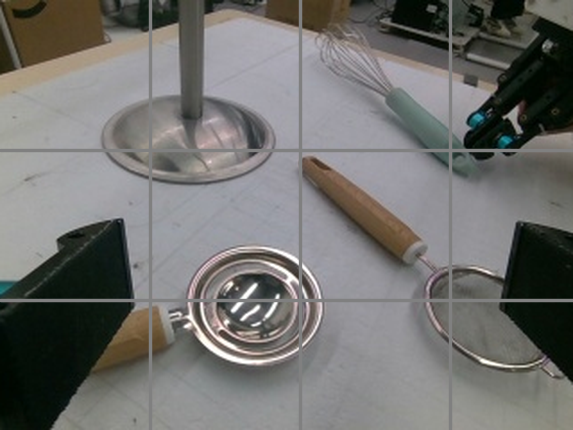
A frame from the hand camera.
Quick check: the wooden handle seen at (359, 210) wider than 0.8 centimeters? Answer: Yes.
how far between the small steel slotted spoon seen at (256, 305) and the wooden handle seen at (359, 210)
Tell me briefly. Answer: Straight line: 11.0 centimeters.
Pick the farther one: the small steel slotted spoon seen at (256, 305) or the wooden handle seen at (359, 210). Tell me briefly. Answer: Looks like the wooden handle.
